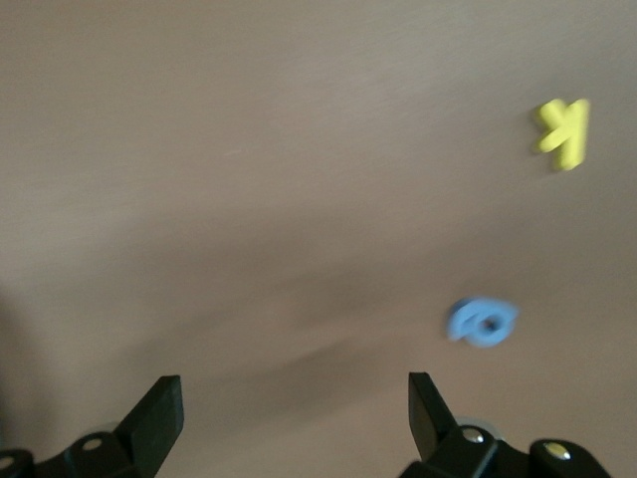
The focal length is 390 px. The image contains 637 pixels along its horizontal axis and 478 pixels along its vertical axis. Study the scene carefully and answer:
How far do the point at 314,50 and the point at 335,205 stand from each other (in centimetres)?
7.9

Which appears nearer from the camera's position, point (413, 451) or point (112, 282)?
point (112, 282)

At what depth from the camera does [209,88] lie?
19.4 centimetres

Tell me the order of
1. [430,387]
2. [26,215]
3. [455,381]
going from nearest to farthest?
[430,387], [26,215], [455,381]

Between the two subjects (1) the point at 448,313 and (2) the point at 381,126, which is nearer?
(2) the point at 381,126

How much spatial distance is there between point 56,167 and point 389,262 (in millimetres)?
183

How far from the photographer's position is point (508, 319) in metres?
0.218

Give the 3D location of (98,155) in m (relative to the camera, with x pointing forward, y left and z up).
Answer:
(0.197, 0.115, 0.044)

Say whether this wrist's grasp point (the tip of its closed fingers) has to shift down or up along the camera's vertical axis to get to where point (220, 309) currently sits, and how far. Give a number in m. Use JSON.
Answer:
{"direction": "up", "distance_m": 0.021}

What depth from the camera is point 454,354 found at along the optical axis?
22.8cm

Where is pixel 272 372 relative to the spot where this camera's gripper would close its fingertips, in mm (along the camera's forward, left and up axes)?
(61, 17, -17)

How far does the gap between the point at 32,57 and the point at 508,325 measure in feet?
0.939

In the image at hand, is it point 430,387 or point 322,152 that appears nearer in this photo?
point 430,387

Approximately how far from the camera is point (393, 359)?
227 millimetres

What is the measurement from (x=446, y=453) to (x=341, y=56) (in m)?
0.178

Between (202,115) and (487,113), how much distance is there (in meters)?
0.149

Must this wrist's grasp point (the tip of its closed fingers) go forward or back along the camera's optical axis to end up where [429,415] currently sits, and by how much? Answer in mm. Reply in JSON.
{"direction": "back", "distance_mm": 45}

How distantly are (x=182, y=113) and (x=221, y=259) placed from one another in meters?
0.079

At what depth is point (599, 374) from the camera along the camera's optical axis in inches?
9.29

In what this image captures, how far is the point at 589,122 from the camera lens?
0.207m

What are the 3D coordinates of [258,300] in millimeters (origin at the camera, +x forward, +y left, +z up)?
(216, 35, -33)

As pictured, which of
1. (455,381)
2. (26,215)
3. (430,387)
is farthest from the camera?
(455,381)

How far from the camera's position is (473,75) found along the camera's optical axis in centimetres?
19.9

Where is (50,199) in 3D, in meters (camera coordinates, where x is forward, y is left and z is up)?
(0.200, 0.142, 0.022)

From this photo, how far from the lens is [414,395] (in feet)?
0.452

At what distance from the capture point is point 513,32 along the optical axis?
0.196 metres

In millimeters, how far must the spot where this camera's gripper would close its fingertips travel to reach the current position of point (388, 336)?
79
